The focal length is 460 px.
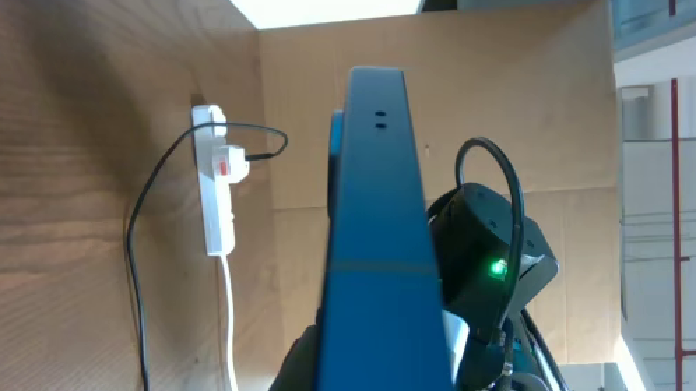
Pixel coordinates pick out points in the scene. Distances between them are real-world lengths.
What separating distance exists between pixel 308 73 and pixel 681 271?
311.4 centimetres

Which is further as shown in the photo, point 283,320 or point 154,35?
point 283,320

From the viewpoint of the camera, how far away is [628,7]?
302.9 centimetres

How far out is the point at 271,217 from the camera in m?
1.041

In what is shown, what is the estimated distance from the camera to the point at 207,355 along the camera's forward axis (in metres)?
0.602

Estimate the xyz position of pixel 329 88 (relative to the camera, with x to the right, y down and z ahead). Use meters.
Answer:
(-0.042, -0.240, 1.017)

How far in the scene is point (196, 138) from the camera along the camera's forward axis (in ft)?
1.992

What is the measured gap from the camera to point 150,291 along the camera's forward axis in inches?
18.24

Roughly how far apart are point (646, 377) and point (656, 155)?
4.683 ft

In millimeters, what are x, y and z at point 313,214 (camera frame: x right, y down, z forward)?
(-79, 43, 1059)

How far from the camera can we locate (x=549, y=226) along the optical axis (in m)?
0.994

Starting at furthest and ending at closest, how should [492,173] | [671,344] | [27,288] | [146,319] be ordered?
[671,344], [492,173], [146,319], [27,288]

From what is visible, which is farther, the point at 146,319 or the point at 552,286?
the point at 552,286

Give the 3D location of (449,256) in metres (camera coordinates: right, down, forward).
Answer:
(0.055, 0.033, 0.245)

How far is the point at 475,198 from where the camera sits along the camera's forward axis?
0.853ft

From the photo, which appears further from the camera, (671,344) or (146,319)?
(671,344)

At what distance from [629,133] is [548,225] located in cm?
267.1

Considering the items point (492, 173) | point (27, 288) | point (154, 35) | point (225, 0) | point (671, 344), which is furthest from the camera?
point (671, 344)

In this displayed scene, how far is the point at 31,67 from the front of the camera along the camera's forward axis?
0.318 metres

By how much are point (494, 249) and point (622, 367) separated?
132.46 inches

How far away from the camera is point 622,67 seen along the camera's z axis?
8.707 ft

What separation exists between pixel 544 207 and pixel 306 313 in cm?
59.9

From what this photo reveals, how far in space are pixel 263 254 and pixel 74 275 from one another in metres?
0.594
